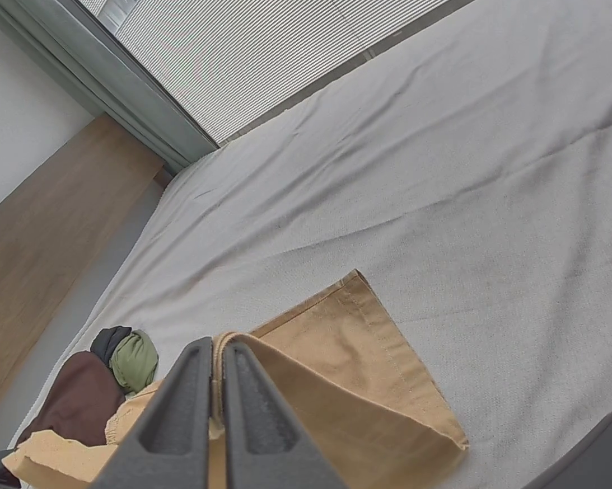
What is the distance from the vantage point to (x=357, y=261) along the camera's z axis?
1.318 ft

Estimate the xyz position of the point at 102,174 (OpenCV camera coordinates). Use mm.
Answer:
(-817, -265, 955)

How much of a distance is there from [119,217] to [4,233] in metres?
0.450

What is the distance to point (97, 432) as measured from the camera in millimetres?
380

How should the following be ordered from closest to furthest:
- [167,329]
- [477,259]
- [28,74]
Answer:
[477,259] → [167,329] → [28,74]

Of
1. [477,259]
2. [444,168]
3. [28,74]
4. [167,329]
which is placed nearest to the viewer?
[477,259]

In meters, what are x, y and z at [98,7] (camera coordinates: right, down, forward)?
(-0.820, -0.998, 0.742)

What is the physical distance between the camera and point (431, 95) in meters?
0.523

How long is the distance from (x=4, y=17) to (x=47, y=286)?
1227mm

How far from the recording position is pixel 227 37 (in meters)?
0.876

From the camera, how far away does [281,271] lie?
0.468 m

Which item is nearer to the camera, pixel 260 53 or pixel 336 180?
pixel 336 180

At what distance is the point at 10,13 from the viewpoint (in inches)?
21.01

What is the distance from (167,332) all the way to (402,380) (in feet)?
1.446

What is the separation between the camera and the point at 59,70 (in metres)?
0.797

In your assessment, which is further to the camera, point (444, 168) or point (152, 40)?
point (152, 40)

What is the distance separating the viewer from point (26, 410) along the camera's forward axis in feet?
1.866

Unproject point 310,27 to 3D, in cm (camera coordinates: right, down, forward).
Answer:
(6.0, -73.8, 85.3)

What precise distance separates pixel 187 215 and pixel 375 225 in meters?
0.626

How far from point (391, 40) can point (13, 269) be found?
148.7 centimetres

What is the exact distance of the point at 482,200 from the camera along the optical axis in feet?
1.128

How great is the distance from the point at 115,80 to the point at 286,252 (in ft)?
3.412

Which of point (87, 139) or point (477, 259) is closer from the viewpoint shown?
point (477, 259)
